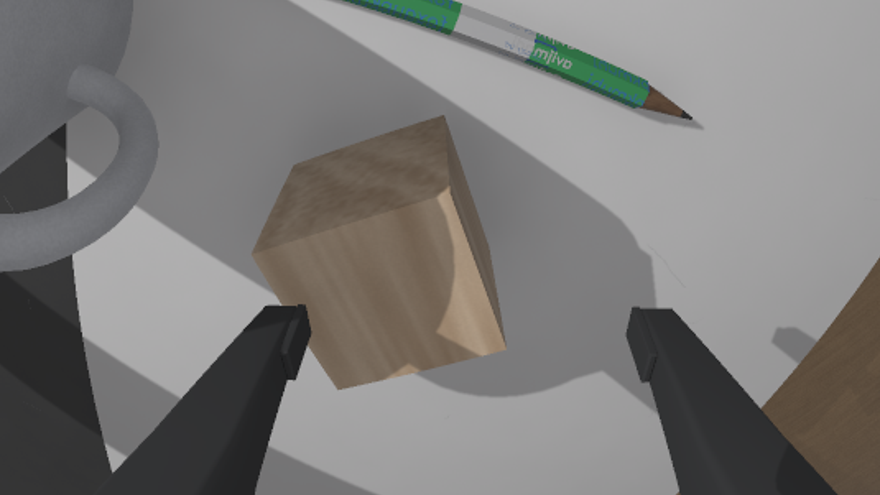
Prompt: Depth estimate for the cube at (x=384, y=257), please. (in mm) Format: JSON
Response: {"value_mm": 121}

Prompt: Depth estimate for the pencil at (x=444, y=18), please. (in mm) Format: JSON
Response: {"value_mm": 132}

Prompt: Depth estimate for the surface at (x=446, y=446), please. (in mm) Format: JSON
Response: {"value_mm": 238}

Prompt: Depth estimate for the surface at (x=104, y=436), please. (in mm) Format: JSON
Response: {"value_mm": 229}

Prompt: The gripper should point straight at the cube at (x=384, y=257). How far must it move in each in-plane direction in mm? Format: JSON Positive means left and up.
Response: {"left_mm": 19, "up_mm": 7}

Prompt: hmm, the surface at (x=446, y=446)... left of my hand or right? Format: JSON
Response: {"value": "left"}

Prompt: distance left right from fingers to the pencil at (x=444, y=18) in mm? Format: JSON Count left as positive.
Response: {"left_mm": 6}

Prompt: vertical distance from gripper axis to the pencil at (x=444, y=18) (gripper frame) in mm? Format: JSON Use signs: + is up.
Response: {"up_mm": 53}

